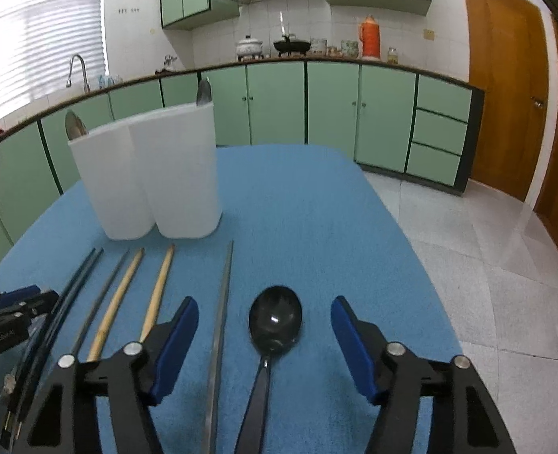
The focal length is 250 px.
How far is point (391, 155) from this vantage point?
59.16 inches

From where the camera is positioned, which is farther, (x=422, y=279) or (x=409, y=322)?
(x=422, y=279)

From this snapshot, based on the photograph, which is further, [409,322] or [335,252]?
[335,252]

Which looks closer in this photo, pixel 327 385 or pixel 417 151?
pixel 327 385

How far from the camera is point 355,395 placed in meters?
0.111

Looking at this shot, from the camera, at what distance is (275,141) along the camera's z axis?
1.841 metres

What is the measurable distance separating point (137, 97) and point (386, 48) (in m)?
1.903

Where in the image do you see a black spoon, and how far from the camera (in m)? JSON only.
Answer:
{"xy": [275, 322], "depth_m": 0.137}

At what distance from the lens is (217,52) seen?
6.742 feet

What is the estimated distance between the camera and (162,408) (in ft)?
0.331

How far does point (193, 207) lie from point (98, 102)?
1.489m

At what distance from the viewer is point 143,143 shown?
177mm

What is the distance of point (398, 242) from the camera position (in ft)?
0.731

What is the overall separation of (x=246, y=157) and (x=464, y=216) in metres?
1.433

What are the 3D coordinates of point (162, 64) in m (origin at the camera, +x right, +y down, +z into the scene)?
(-1.121, -1.640, 1.843)

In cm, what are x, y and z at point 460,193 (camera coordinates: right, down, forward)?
(127.6, -24.9, 137.4)

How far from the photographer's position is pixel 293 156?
0.411m

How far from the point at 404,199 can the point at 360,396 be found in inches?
56.39

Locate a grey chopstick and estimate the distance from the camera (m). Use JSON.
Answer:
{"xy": [218, 330], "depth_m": 0.145}
